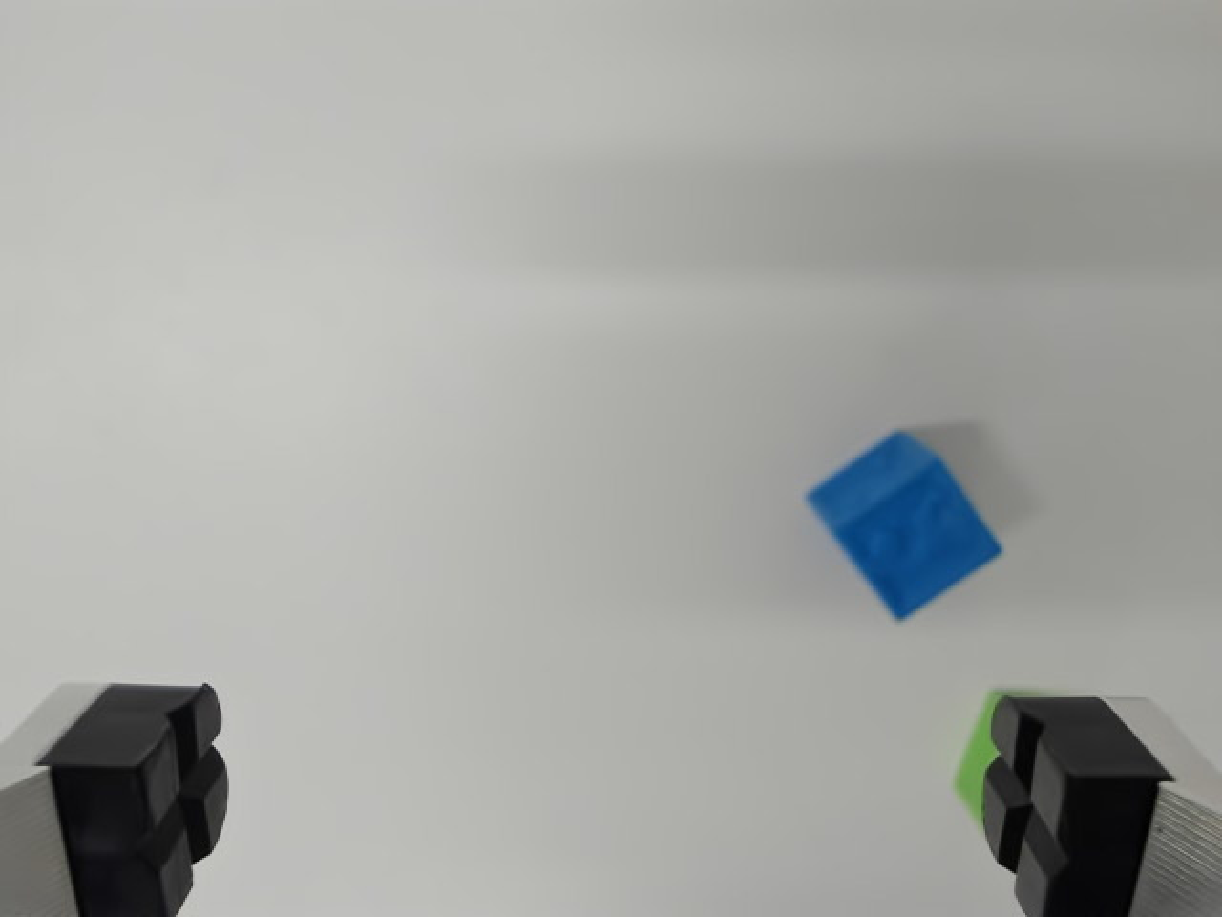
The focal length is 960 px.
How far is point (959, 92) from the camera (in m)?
0.421
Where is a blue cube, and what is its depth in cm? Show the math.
Location: (892, 507)
Opposite edges: (859, 457), (948, 586)
Size in the image = sqrt((948 - 859)^2 + (586 - 457)^2) = 157 px
Real size: about 7.0 cm
Distance = focal length * real size / size in the image = 960 * 7.0 / 157 = 42.8 cm
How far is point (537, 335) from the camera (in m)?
0.440
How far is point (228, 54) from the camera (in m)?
0.411
